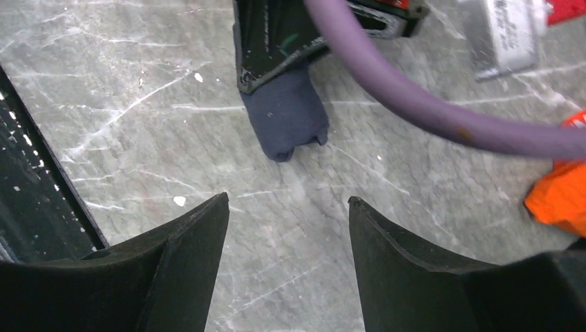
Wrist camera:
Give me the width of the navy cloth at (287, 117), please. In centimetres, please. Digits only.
5.3
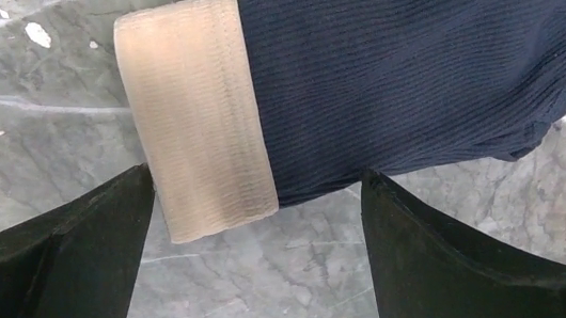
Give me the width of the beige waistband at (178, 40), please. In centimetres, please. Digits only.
3.5
